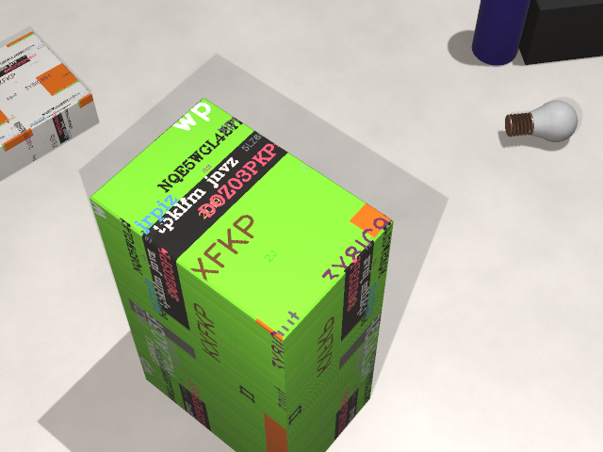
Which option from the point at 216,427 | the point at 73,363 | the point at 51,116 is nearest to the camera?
the point at 216,427

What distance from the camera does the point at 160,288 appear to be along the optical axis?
0.402 m

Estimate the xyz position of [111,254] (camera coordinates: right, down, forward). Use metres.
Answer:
(-0.079, 0.012, 0.415)

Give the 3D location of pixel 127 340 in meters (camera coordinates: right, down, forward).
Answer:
(-0.093, 0.062, 0.535)

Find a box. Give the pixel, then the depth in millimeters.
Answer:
[247, 282], 362 millimeters

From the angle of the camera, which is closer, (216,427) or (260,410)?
(260,410)

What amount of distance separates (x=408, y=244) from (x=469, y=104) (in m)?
0.114

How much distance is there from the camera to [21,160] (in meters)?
0.594

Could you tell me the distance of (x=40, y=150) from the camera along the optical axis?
1.965 feet

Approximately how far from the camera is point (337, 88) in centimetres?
63.4

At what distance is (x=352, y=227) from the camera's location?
375 mm

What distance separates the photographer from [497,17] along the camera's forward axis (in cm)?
60.9

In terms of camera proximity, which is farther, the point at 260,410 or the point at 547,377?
the point at 547,377

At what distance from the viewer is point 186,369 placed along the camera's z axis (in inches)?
18.04

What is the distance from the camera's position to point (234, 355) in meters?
0.398

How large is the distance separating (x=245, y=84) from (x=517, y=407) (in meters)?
0.266

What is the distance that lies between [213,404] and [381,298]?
101mm

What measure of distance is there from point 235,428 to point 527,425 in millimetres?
151
